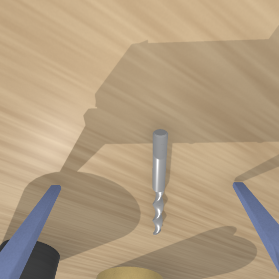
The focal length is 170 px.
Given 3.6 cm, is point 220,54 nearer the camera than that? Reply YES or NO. NO.
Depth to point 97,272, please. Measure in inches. 7.5 in.
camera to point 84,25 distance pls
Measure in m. 0.064 m.
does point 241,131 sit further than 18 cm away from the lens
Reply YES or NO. NO.
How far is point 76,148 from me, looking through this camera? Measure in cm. 9.6 cm.
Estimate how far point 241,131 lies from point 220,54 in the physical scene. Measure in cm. 4.1 cm.
